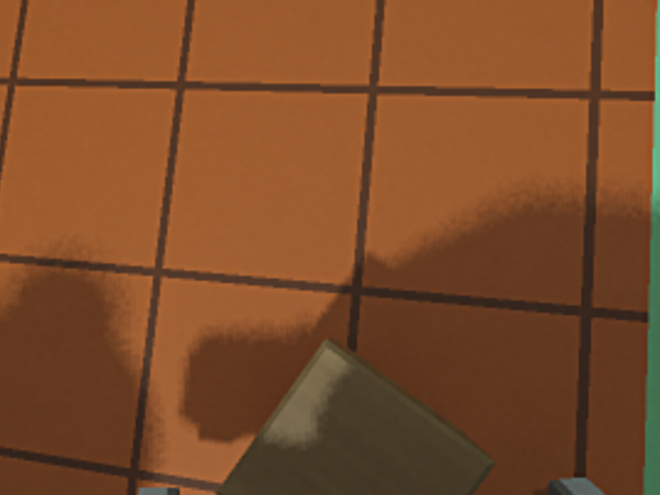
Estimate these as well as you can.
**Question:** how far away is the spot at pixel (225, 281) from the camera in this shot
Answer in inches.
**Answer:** 6.5in.

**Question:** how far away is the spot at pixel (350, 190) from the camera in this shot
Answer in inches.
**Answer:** 6.6in.

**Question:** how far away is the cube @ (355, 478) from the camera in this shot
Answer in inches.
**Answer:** 4.7in.

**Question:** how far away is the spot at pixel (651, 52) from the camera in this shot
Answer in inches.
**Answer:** 6.6in.

